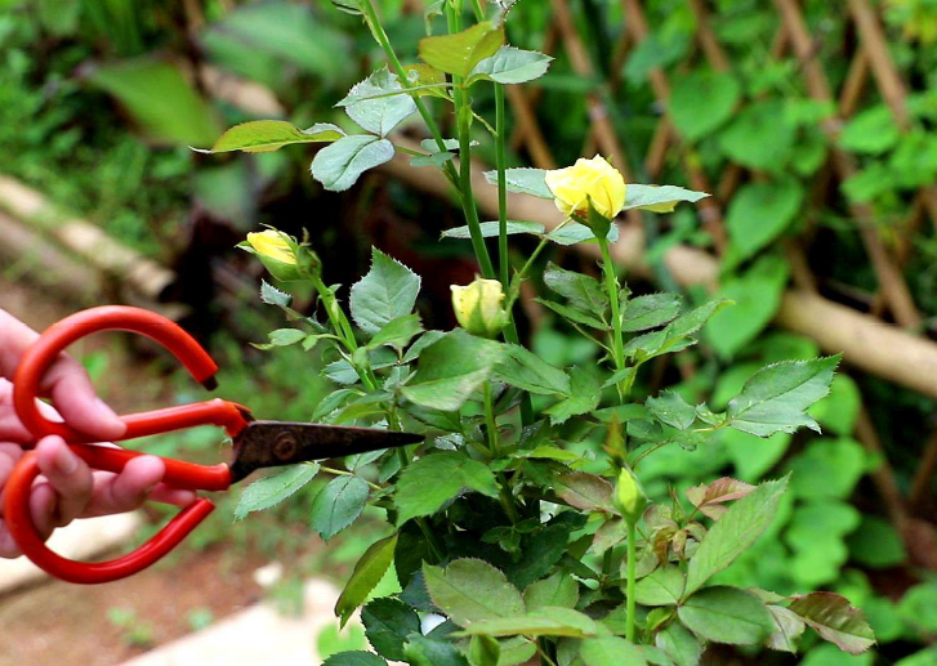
(1) Depth-wise, the green leaf near 536,625 or the scissors blade near 306,443: which comes first?
Solution: the green leaf
(2) How do the scissors blade near 306,443 and the reddish leaf near 835,621 compare in size? Which is bigger?
Solution: the scissors blade
(3) Not the length, the width: how wide is the scissors blade near 306,443 in cm? A rough figure will do.
Solution: 2 cm
(4) Report the longest visible dimension of the green leaf near 536,625. Give it in cm. A rough figure will do.
Solution: 6 cm
